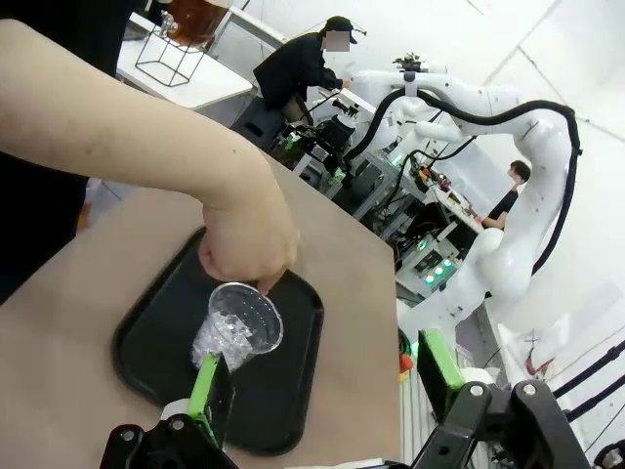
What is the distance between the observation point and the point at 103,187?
4.647ft

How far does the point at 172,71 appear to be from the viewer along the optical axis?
2.986ft

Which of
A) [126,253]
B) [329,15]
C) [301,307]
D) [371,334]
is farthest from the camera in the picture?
[329,15]

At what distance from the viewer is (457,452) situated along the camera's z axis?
0.077 meters

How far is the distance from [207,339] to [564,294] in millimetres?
3264

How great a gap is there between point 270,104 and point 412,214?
1.469 m

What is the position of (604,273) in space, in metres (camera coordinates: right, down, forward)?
(2.386, 0.166, 2.267)

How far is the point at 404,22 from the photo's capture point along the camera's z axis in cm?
317.7

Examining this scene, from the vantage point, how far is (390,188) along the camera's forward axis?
260.0cm

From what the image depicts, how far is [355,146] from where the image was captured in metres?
0.744

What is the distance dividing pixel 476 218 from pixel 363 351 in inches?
99.82

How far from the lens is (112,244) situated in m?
0.442

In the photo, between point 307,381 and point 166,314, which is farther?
point 307,381

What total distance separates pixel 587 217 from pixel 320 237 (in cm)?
328.2

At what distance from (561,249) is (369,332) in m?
3.234

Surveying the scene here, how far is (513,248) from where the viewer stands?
0.742 metres

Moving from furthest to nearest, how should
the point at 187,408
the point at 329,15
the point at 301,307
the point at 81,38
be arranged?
the point at 329,15 > the point at 301,307 > the point at 81,38 > the point at 187,408

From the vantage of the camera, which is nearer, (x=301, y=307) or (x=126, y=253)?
(x=126, y=253)

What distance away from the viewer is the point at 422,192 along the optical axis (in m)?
2.540

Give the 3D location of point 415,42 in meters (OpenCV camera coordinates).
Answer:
(1.045, -2.312, 3.297)

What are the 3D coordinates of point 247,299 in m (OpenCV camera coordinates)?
(-0.088, 0.056, 0.416)

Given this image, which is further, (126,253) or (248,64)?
(248,64)

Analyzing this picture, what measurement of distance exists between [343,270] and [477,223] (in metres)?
2.363
